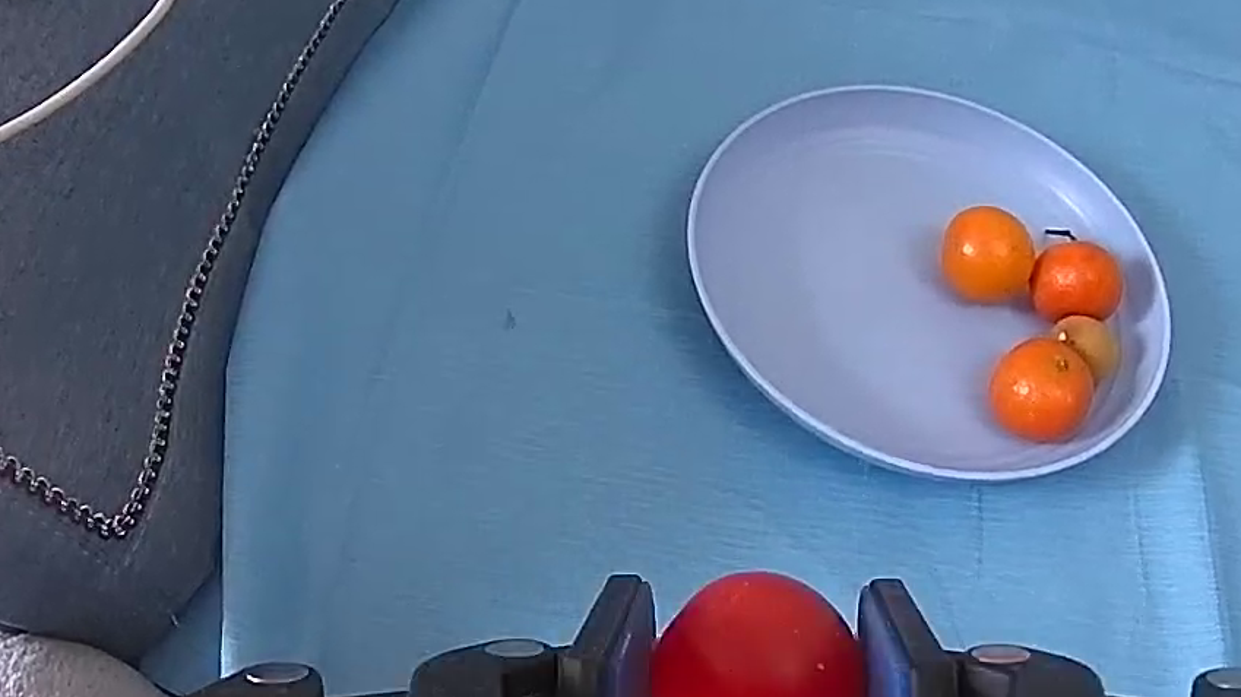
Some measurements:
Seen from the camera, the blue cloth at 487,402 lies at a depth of 37 centimeters.
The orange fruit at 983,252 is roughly 4 centimeters across.
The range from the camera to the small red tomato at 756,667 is 13 centimeters.
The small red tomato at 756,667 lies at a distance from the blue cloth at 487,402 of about 26 centimeters.
